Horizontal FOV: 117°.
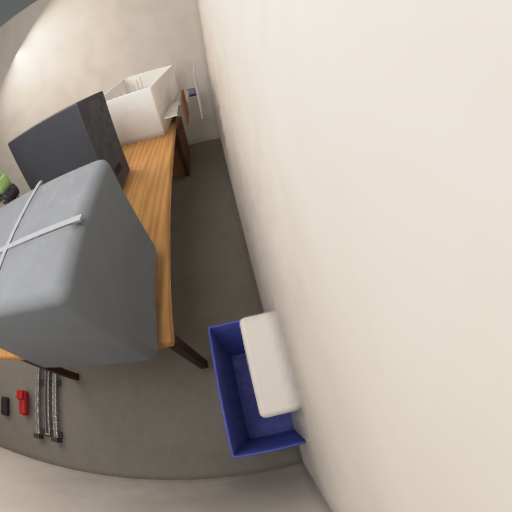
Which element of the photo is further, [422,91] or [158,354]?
[158,354]

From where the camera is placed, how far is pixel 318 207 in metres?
0.226

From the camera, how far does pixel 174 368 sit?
1.412 metres

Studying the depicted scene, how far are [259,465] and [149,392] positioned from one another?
2.637ft

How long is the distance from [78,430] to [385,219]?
2055mm

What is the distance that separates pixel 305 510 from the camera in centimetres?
45.3

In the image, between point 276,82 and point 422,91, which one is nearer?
point 422,91

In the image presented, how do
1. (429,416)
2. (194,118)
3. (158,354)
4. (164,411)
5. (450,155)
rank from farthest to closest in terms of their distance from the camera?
(194,118), (158,354), (164,411), (429,416), (450,155)

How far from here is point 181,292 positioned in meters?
1.729

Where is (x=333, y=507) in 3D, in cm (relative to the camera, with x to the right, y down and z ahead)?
(20.0, 64.9, 38.6)

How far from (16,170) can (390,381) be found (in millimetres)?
4367

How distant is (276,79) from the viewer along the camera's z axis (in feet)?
0.773

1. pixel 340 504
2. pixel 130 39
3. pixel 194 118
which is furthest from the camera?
pixel 194 118

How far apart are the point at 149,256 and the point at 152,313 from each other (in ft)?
0.747

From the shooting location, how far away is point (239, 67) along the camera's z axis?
0.432m

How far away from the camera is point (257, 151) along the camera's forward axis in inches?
19.02

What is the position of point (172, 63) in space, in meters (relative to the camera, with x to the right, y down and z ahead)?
(-0.911, -2.100, 2.050)

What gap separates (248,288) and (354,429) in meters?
1.503

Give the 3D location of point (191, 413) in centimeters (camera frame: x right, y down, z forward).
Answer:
(-38.3, 93.4, 124.4)

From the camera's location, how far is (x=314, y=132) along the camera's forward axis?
186mm

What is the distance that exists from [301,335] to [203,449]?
1232 mm

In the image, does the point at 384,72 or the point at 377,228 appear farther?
the point at 377,228

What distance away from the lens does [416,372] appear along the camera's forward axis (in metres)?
0.111
